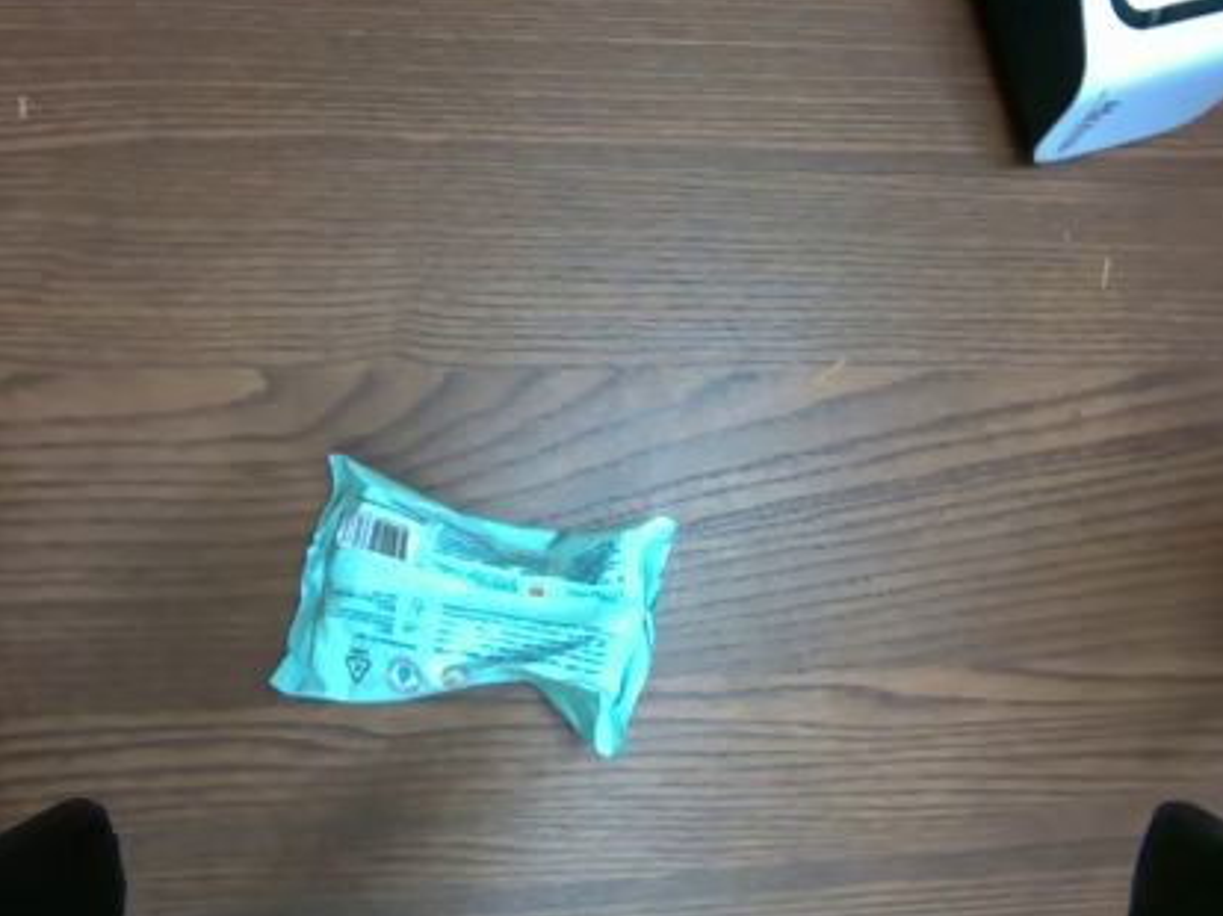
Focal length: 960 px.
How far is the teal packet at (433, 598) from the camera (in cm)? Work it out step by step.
Real size ≈ 12.3 cm
Edge pixels: (304, 573), (652, 640)
Size in the image = sqrt((652 - 304)^2 + (640 - 573)^2) = 354 px
Depth = focal length * real size / size in the image = 960 * 12.3 / 354 = 33.4 cm
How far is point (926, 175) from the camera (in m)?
0.40
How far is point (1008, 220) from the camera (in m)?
0.40
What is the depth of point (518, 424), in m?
0.36
